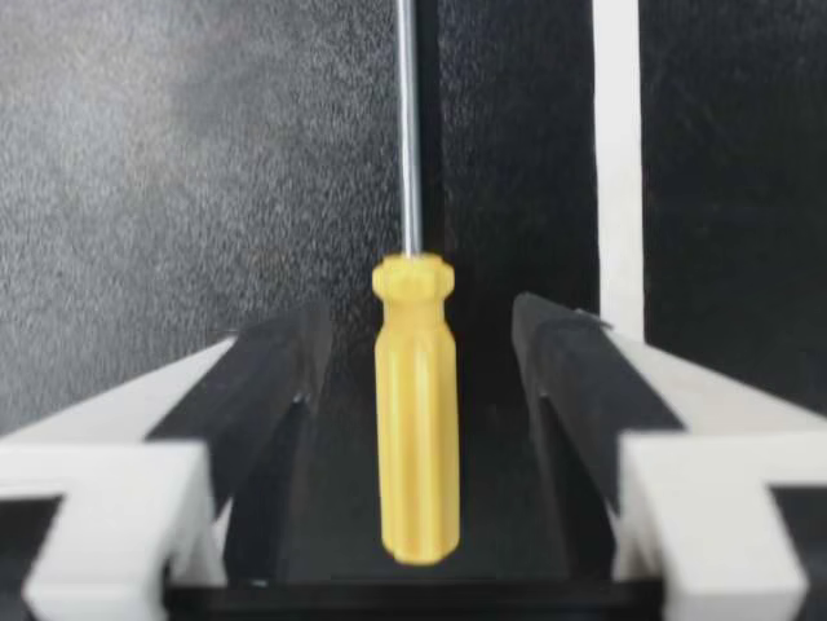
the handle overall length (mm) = 64
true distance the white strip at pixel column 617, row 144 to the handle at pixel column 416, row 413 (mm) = 70
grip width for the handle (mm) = 17
